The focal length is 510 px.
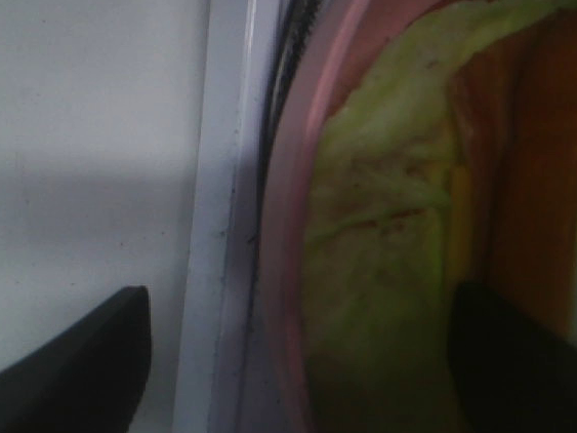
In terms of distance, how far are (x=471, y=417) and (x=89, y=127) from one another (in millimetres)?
131

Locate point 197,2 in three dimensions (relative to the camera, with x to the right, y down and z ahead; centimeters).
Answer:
(-3.0, -7.0, 16.6)

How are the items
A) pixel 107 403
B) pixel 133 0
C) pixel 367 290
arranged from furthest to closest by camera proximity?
pixel 133 0 > pixel 367 290 > pixel 107 403

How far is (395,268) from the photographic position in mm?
119

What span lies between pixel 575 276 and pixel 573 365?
0.029 m

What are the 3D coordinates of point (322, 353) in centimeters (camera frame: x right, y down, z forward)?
(0.8, 3.1, 11.8)

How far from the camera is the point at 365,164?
0.115m

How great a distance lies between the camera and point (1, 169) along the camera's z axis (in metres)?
0.150

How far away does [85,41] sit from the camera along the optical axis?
153 millimetres

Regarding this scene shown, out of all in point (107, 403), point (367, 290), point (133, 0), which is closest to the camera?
point (107, 403)

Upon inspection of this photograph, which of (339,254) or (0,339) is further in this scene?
(0,339)

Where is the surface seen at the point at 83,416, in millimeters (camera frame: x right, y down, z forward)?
(-34, 33, 88)

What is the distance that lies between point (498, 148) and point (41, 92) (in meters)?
0.127

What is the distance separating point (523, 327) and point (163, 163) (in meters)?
0.121

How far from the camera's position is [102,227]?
0.548ft

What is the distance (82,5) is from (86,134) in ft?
0.125

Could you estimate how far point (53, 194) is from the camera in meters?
0.158

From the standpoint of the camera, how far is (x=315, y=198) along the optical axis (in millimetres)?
115

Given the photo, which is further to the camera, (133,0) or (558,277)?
(133,0)

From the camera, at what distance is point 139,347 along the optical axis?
0.112 meters

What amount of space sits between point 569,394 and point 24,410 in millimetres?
76

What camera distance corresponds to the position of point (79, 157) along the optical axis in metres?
0.159
